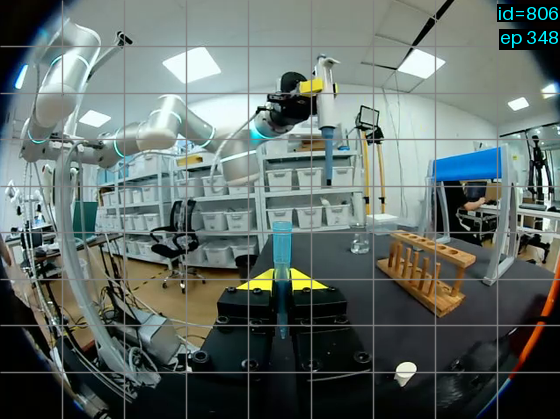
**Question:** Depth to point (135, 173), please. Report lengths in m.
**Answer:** approximately 2.24 meters

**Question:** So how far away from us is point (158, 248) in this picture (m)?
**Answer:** approximately 1.62 meters

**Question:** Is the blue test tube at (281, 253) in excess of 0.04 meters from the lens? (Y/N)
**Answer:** Y

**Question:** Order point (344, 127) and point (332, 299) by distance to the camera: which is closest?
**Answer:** point (332, 299)

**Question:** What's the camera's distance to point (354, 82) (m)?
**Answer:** approximately 2.24 meters

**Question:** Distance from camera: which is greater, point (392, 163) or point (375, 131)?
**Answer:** point (392, 163)

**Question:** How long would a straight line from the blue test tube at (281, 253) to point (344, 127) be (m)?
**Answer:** approximately 2.71 meters

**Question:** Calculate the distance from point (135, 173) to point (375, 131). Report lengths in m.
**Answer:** approximately 3.49 meters

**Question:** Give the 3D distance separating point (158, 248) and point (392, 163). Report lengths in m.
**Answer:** approximately 3.21 meters

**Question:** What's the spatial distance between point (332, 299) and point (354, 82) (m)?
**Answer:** approximately 3.16 meters

